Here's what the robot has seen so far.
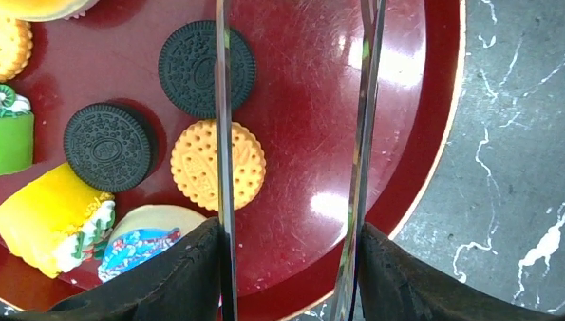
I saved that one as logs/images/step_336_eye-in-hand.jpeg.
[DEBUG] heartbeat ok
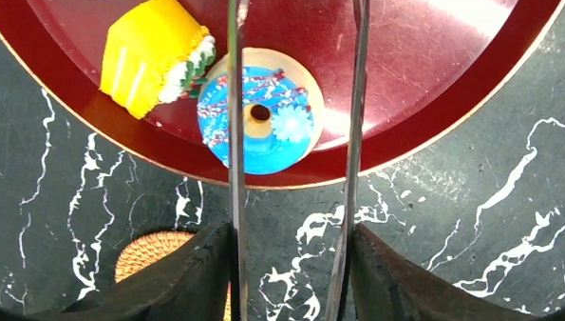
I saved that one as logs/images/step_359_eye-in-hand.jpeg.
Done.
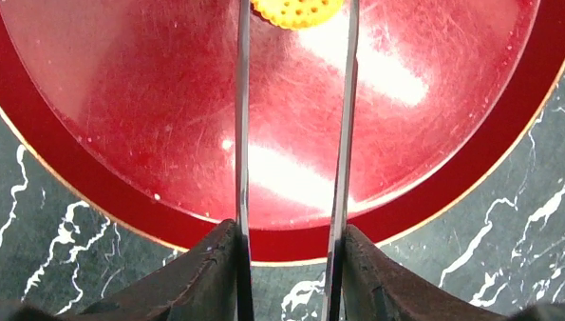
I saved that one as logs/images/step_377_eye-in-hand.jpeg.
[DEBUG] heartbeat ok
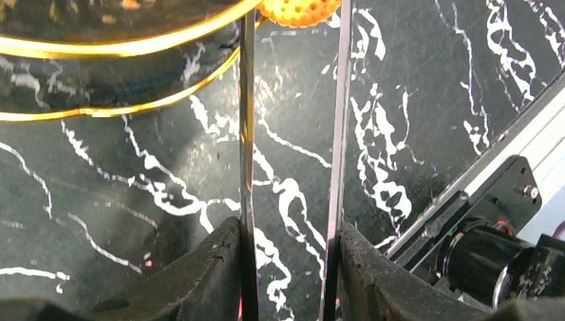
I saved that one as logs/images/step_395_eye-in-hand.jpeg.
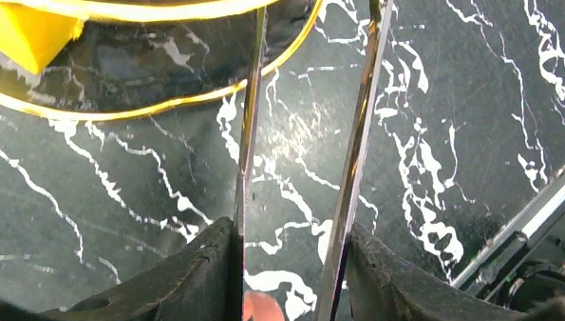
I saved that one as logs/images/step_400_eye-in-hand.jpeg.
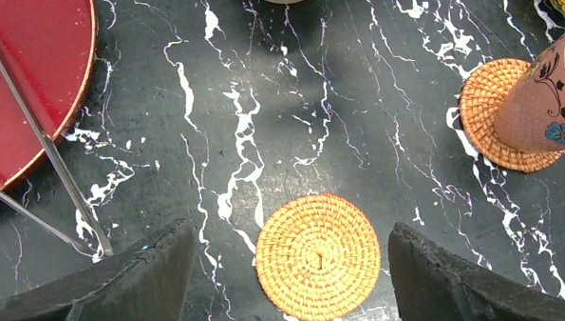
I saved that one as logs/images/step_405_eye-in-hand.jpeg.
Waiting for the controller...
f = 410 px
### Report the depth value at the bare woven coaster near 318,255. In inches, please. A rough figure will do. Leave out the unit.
13

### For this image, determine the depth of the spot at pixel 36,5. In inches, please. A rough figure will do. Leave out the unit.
14

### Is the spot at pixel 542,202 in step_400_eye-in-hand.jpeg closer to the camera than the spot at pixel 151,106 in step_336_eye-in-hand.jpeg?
No.

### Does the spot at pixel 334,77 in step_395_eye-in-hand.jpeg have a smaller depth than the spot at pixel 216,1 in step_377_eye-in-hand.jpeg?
No.

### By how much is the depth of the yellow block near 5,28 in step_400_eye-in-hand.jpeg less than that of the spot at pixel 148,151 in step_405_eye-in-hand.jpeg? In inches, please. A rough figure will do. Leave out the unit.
7

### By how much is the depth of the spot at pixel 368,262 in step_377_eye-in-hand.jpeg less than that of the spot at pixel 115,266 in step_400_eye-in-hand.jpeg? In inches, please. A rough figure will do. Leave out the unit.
5

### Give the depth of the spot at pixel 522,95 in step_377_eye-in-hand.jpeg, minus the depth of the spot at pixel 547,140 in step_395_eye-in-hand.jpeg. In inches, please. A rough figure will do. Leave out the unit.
-6

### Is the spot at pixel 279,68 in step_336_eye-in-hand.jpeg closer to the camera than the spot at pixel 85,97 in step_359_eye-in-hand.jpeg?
Yes.

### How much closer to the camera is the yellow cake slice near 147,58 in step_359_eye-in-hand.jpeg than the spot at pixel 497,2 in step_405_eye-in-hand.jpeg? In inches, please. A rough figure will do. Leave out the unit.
8

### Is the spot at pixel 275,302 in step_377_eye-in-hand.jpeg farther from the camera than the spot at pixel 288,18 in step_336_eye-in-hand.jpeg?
Yes.

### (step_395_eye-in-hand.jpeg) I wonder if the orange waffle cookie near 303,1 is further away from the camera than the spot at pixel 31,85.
No.

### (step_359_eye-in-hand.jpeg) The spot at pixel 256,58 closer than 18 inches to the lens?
Yes.

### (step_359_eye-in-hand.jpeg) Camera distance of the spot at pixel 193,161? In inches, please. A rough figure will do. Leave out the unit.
10

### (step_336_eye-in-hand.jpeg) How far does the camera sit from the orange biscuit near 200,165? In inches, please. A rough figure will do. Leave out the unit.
8

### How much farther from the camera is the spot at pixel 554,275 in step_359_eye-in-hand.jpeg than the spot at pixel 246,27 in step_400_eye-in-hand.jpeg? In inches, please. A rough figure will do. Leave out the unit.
2

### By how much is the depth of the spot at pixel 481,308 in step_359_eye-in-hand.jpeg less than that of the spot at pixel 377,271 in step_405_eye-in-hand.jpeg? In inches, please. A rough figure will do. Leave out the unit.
10

